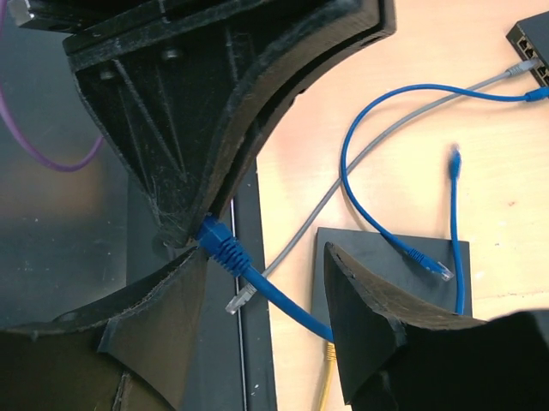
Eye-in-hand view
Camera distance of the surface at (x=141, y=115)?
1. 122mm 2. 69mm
1
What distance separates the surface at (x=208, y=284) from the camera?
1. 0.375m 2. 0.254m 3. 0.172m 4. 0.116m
1
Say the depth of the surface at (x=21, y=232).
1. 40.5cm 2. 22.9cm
1
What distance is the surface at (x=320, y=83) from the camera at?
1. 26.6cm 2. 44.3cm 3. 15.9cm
2
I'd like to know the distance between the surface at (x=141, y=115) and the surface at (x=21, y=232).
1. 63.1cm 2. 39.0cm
2
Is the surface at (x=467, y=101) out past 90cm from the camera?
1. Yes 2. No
2
